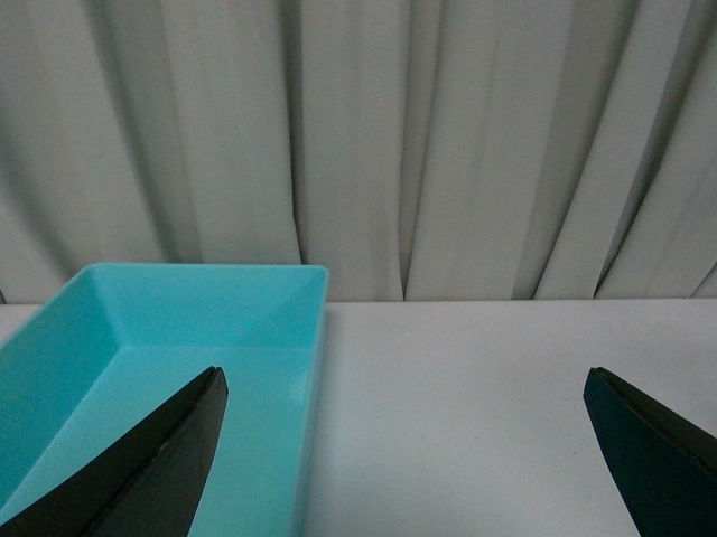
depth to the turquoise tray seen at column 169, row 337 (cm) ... 48
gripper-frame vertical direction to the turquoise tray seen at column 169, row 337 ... down
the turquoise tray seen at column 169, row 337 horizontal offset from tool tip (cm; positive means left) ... 21
